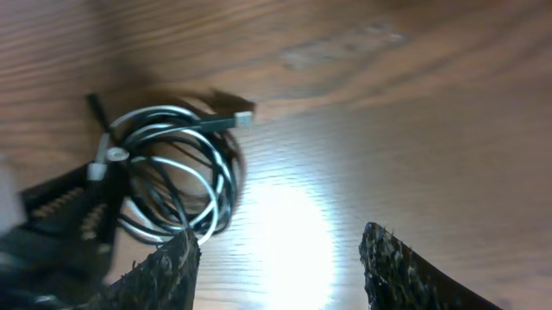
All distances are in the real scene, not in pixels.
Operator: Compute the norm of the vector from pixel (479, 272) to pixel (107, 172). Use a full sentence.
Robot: From pixel (479, 272) to pixel (107, 172) it is 12.4 inches.
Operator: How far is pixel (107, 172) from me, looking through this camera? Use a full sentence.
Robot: Relative to the camera, pixel (107, 172) sits at a depth of 8.7 inches.
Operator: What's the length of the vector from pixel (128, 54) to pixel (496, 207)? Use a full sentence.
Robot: The direct distance between pixel (128, 54) and pixel (496, 207) works out to 12.4 inches.
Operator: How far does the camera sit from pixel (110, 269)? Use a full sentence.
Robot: From the look of it, pixel (110, 269) is 7.7 inches from the camera.
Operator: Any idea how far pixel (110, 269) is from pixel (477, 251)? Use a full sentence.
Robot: From pixel (110, 269) to pixel (477, 251) it is 11.1 inches.
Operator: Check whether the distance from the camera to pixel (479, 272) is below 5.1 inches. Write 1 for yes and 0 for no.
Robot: 0
